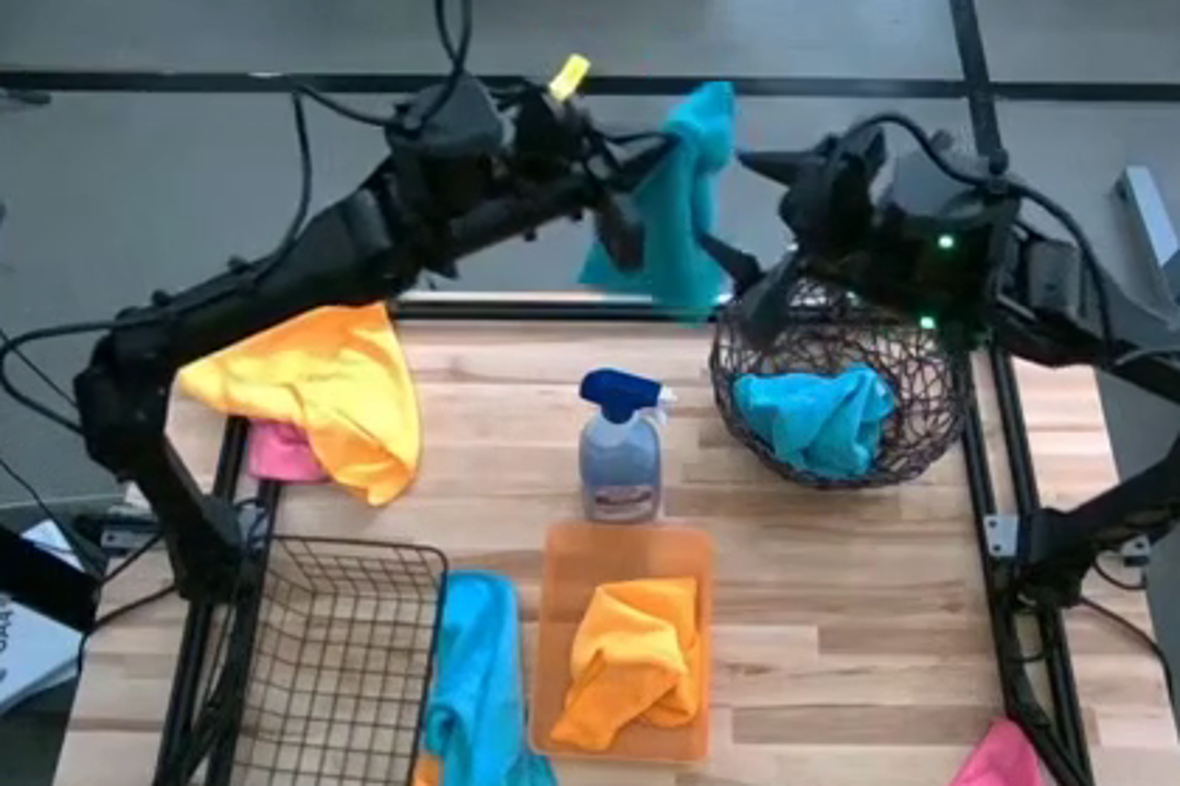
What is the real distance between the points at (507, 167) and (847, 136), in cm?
24.7
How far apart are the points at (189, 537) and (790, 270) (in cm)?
63.2
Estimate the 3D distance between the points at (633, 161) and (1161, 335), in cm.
39.1
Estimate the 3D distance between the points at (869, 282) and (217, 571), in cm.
70.2
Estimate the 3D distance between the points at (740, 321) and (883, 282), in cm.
10.0
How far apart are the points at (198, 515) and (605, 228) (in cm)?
49.4
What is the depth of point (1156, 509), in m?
0.767
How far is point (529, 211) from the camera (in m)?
0.670
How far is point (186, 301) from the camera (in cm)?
65.0
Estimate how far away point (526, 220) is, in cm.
67.4
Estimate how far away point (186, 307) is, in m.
0.648
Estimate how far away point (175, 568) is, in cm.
95.3
